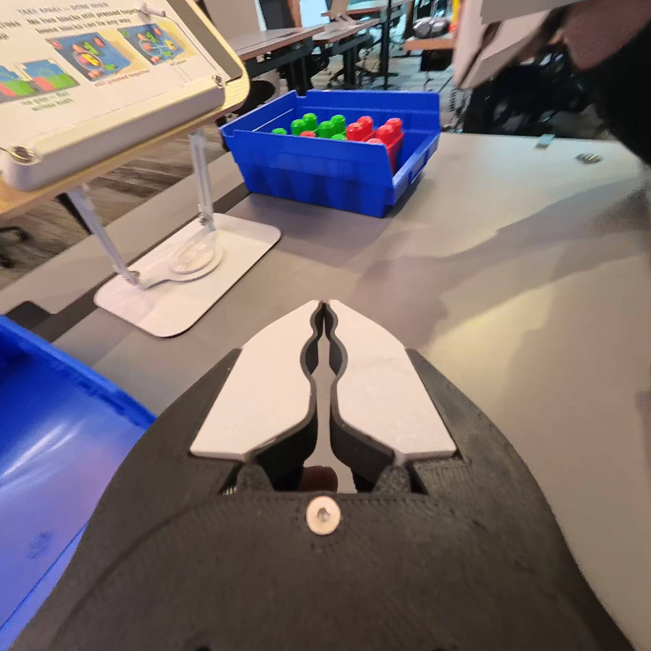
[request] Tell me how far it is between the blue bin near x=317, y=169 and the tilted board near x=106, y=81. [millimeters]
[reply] approximately 238 mm
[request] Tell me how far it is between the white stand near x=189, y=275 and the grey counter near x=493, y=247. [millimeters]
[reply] approximately 390 mm
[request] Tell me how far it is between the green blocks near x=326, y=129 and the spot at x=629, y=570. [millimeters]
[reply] approximately 578 mm
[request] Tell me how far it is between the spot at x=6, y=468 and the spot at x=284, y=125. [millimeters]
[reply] approximately 620 mm
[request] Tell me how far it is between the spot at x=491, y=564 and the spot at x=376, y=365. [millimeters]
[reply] approximately 52 mm
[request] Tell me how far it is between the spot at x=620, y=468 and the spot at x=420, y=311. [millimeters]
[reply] approximately 184 mm
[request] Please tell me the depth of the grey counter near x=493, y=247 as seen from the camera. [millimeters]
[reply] approximately 340 mm
